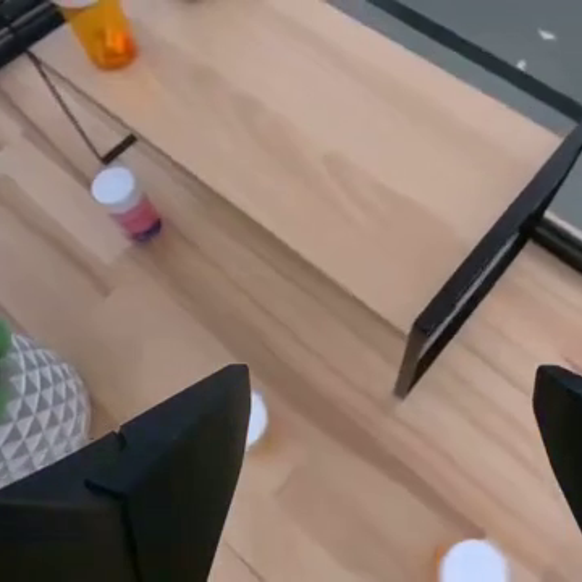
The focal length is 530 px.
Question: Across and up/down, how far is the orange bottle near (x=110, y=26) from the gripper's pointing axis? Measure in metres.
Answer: 0.191 left, 0.106 up

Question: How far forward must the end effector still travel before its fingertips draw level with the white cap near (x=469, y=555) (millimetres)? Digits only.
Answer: 174

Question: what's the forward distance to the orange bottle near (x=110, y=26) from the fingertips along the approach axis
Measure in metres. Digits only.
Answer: 0.344

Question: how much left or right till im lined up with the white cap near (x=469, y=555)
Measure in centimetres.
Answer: 7.1 right

